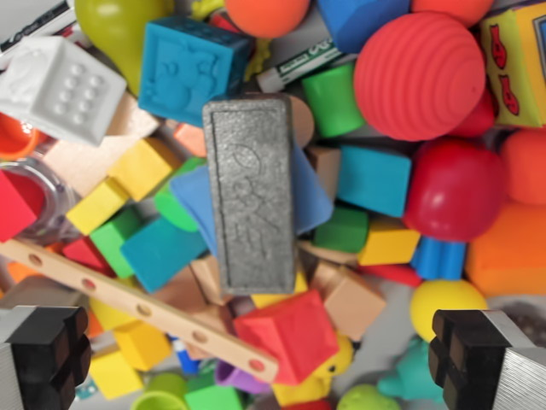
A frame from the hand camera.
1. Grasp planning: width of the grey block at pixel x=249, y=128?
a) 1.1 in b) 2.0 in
b
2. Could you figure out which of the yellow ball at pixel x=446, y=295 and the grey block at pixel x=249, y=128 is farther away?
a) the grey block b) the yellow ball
b
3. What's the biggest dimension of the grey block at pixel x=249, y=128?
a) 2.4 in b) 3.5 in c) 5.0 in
c
